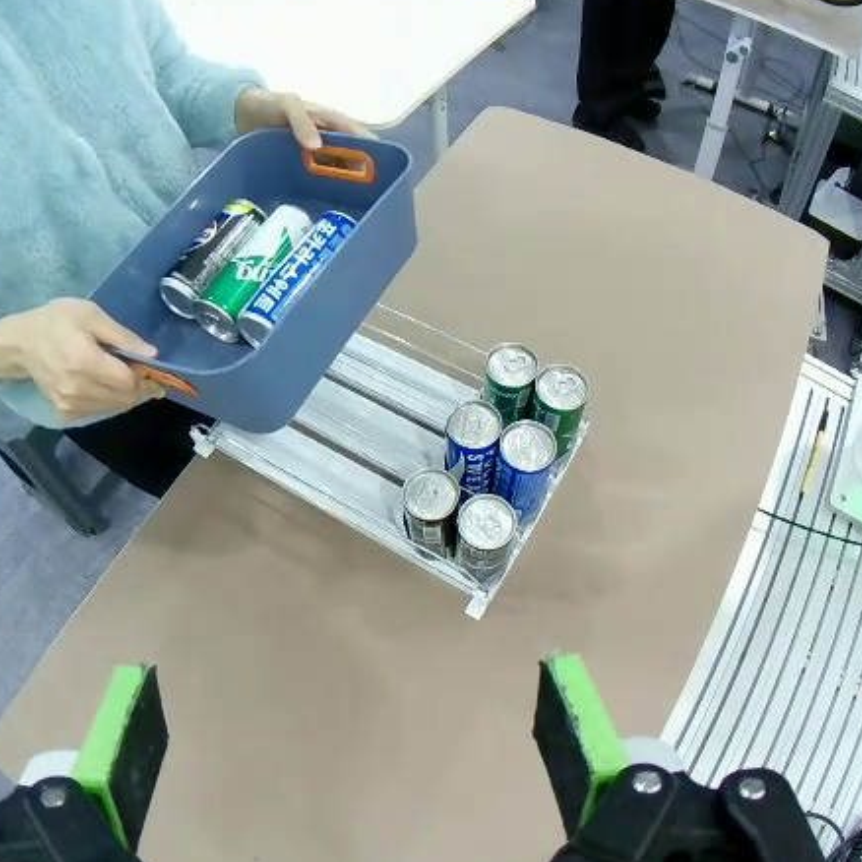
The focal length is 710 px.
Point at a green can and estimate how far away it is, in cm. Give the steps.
Location: (266, 248)
Edges: (208, 332), (290, 204)
Apparent size = √((290 - 208)² + (332 - 204)²) = 152 px
Physical size ≈ 14.1 cm
Distance = focal length · physical size / apparent size = 710 · 14.1 / 152 = 65.9 cm
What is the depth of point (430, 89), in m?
1.119
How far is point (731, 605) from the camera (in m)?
0.787
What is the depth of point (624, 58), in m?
1.911
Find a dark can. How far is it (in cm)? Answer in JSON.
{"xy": [233, 229], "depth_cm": 61.8}
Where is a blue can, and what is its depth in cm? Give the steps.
Location: (530, 445)
Edges: (499, 467), (550, 474)
Apparent size = √((550 - 499)² + (474 - 467)²) = 51 px
Physical size ≈ 4.6 cm
Distance = focal length · physical size / apparent size = 710 · 4.6 / 51 = 64.0 cm
